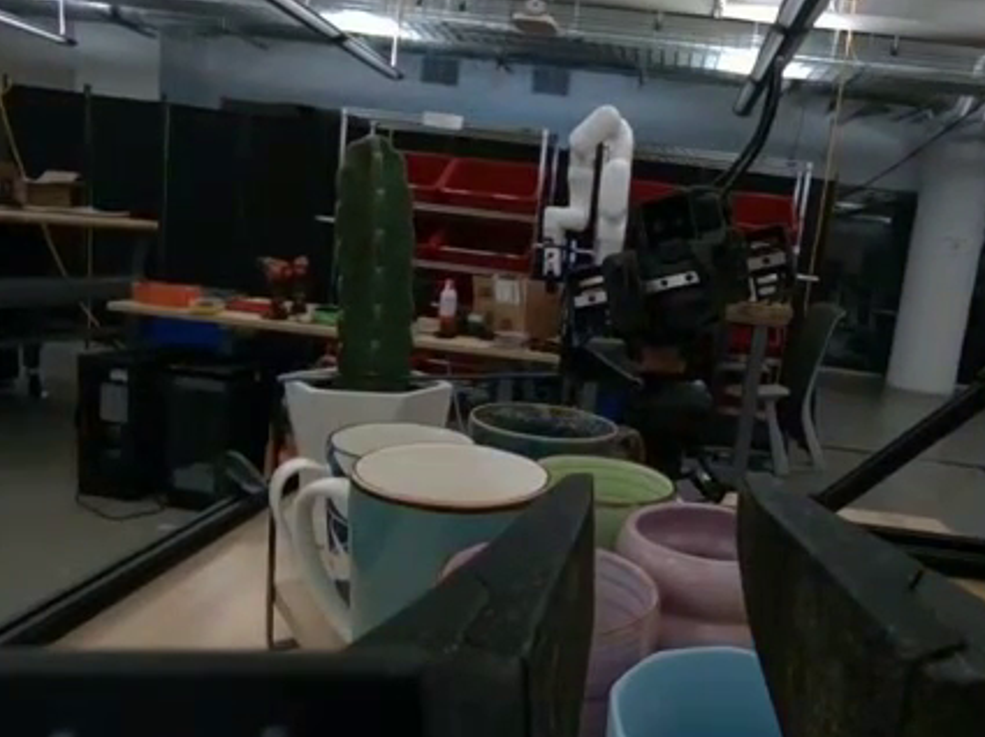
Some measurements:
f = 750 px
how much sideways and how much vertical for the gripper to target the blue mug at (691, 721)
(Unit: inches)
0.7 inches to the right, 5.6 inches down
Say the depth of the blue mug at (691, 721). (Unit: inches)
Approximately 10.1 inches
